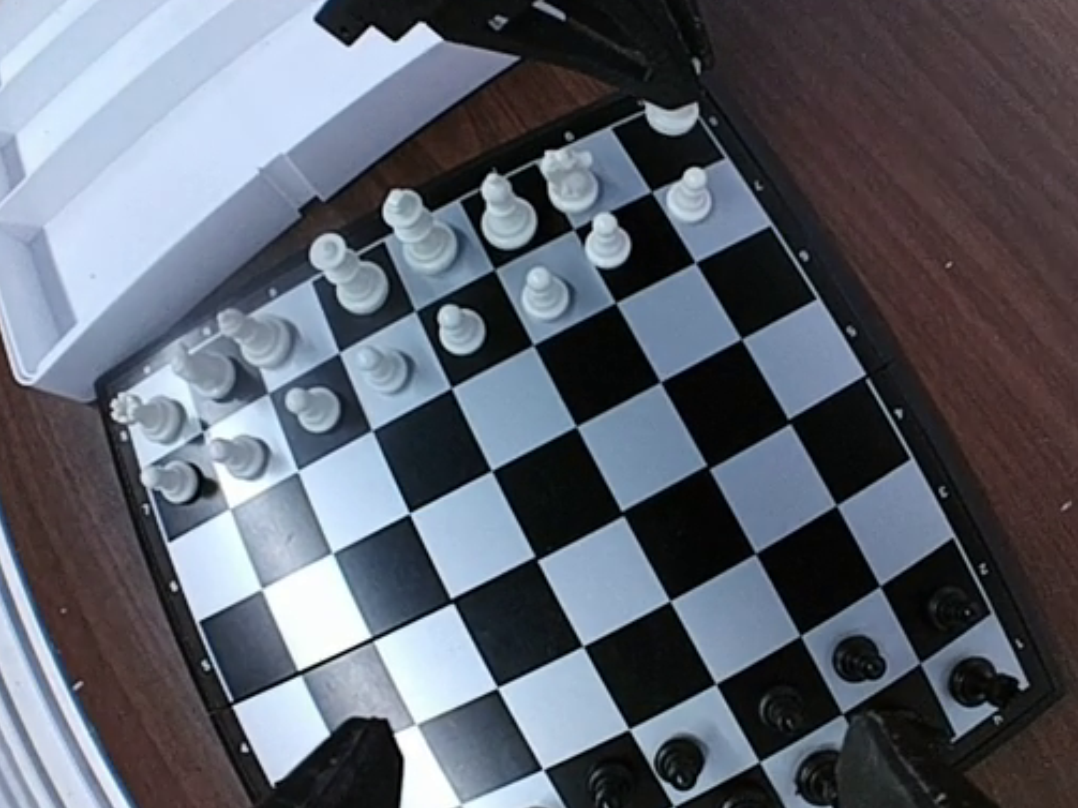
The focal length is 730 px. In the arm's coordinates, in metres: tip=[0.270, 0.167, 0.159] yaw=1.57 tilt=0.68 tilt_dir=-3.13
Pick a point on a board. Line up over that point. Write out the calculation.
Board: pixel (620, 524)
Where the gripper would land: (626, 657)
Error right in the picture ≈ -0.002 m
Error up in the picture ≈ 0.043 m
Picture right, in the arm's axes = (cos(yaw), sin(yaw)) = (cos(1.57), sin(1.57)) = (0.001, 1.000)
Picture up, in the arm's axes = (-sin(yaw), cos(yaw)) = (-1.000, 0.001)
Move = error right × picture right + error up × picture up = -0.002 × (0.001, 1.000) + 0.043 × (-1.000, 0.001) = (-0.043, -0.002) m
New position = tip + move = (0.270, 0.167) + (-0.043, -0.002) = (0.227, 0.165) m
Distance to move = √((-0.043)² + (-0.002)²) = 0.043 m
Already lined up (within 0.02 m)? 0.043 ≥ 0.02, so no
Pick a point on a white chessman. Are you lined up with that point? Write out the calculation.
White chessman: pixel (429, 241)
Where the gripper would land: (626, 657)
Error right in the picture ≈ -0.064 m
Error up in the picture ≈ 0.138 m
Picture right, in the arm's axes = (cos(yaw), sin(yaw)) = (cos(1.57), sin(1.57)) = (0.001, 1.000)
Picture up, in the arm's axes = (-sin(yaw), cos(yaw)) = (-1.000, 0.001)
Move = error right × picture right + error up × picture up = -0.064 × (0.001, 1.000) + 0.138 × (-1.000, 0.001) = (-0.138, -0.064) m
New position = tip + move = (0.270, 0.167) + (-0.138, -0.064) = (0.132, 0.103) m
Distance to move = √((-0.138)² + (-0.064)²) = 0.152 m
Lined up (within 0.02 m)? 0.152 ≥ 0.02, so no
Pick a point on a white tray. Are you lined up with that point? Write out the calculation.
White tray: pixel (153, 95)
Where the gripper would land: (626, 657)
Error right in the picture ≈ -0.216 m
Error up in the picture ≈ 0.233 m
Picture right, in the arm's axes = (cos(yaw), sin(yaw)) = (cos(1.57), sin(1.57)) = (0.001, 1.000)
Picture up, in the arm's axes = (-sin(yaw), cos(yaw)) = (-1.000, 0.001)
Move = error right × picture right + error up × picture up = -0.216 × (0.001, 1.000) + 0.233 × (-1.000, 0.001) = (-0.233, -0.216) m
New position = tip + move = (0.270, 0.167) + (-0.233, -0.216) = (0.037, -0.049) m
Distance to move = √((-0.233)² + (-0.216)²) = 0.318 m
Lined up (within 0.02 m)? 0.318 ≥ 0.02, so no
